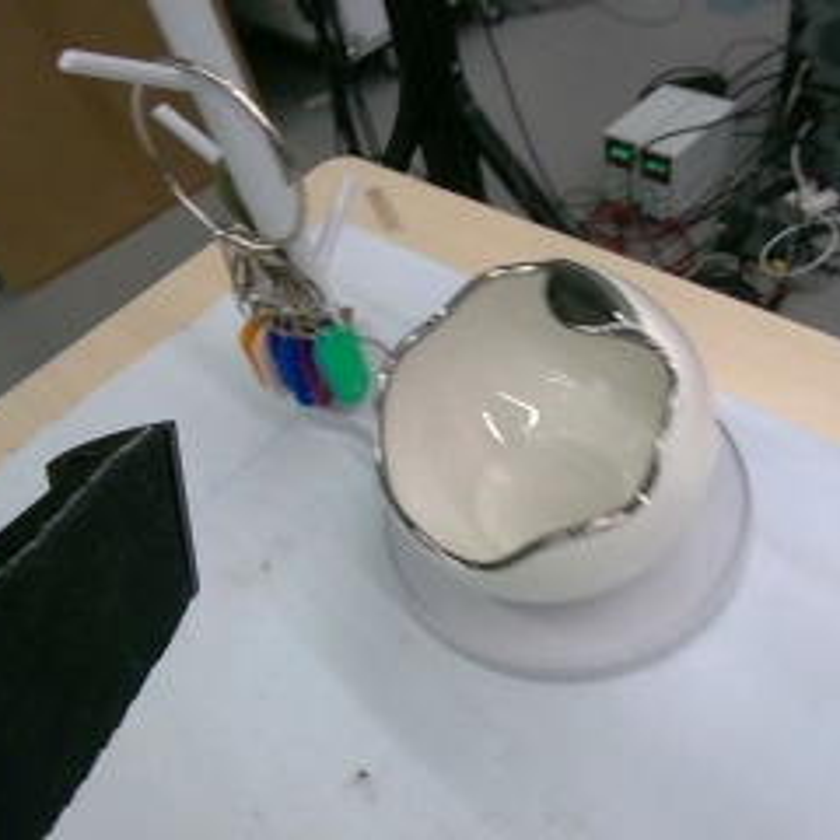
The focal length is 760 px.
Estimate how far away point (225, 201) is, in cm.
33.4
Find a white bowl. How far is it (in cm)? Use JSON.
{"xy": [544, 397], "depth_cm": 34.3}
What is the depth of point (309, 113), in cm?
203.8
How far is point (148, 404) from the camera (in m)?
0.458
